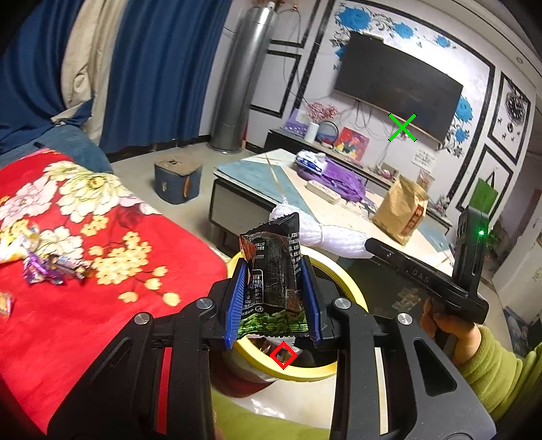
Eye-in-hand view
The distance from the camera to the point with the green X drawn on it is 1.610 m.
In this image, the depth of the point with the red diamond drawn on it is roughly 0.401 m.
